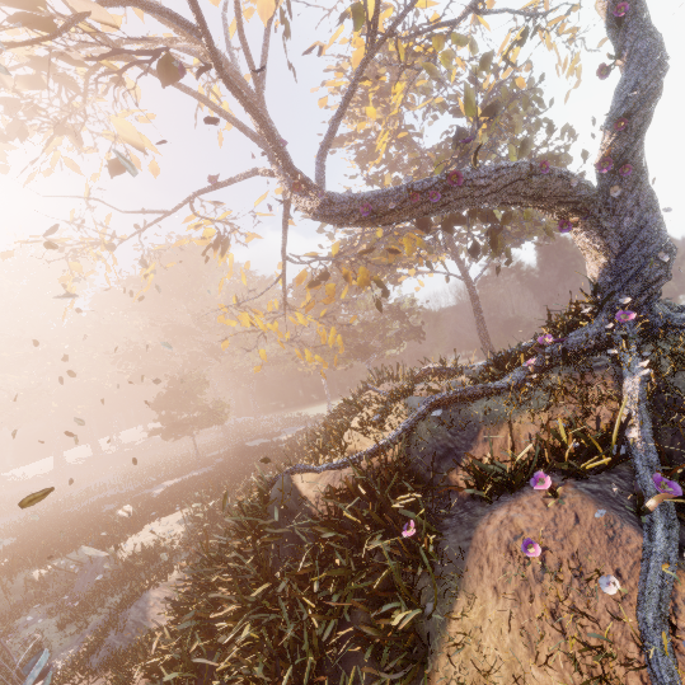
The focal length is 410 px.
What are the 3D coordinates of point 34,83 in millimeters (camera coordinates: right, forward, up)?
(-10419, 14813, 8759)

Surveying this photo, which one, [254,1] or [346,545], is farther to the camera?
[254,1]

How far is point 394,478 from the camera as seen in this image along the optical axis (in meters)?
7.79

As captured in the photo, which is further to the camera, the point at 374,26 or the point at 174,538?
the point at 174,538

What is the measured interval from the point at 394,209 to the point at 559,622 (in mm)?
9252

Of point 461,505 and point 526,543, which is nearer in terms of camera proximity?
point 526,543

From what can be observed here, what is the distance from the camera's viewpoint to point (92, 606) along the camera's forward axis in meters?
15.6

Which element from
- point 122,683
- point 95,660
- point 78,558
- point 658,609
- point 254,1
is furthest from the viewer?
point 78,558

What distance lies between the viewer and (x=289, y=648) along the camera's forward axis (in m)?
7.18

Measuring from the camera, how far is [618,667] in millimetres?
4159

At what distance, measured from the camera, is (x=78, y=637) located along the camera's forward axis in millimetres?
13839

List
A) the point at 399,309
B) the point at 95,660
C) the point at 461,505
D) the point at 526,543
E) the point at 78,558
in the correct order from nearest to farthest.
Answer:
the point at 526,543 < the point at 461,505 < the point at 95,660 < the point at 78,558 < the point at 399,309

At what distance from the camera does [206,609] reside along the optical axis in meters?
9.71

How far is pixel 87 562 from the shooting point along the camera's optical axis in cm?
1899

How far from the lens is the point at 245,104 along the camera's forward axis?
413 inches

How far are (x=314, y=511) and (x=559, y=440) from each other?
5.19 metres

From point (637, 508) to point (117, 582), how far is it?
19.1m

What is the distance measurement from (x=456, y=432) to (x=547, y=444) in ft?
8.35

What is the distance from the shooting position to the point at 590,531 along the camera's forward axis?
5528 mm

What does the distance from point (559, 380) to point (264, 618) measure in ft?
26.2

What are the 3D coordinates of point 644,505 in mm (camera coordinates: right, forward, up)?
(4400, 5603, -2370)

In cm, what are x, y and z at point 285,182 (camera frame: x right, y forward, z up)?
(-177, 1321, 500)

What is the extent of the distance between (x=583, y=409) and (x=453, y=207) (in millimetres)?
5901
